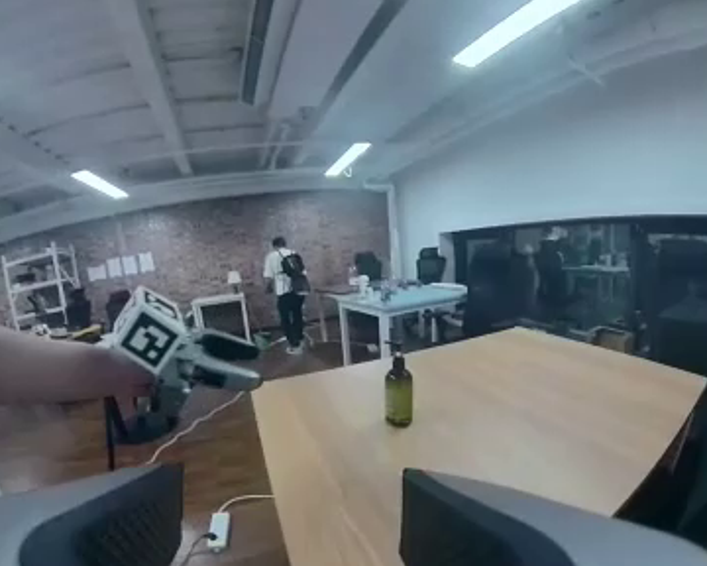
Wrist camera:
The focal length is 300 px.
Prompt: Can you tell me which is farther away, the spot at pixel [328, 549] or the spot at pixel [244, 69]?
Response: The spot at pixel [244, 69]

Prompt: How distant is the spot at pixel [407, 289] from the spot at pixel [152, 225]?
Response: 3.30 m

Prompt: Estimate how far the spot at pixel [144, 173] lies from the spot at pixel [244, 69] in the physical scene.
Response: 2.55 m

